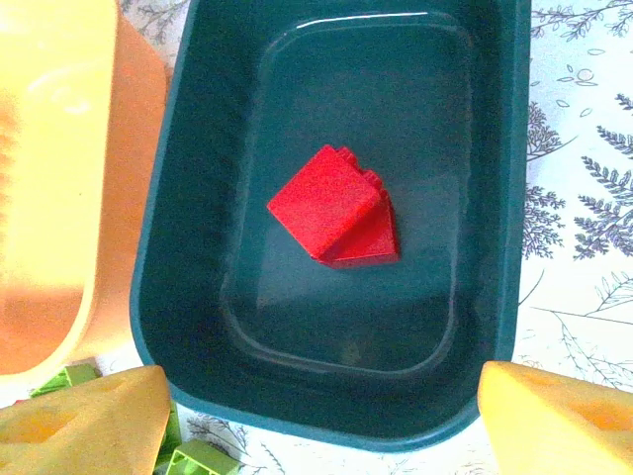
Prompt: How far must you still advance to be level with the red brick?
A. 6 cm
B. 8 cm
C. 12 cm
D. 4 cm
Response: B

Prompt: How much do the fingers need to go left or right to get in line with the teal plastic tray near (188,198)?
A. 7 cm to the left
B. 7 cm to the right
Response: A

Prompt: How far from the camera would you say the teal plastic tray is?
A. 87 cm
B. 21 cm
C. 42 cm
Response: B

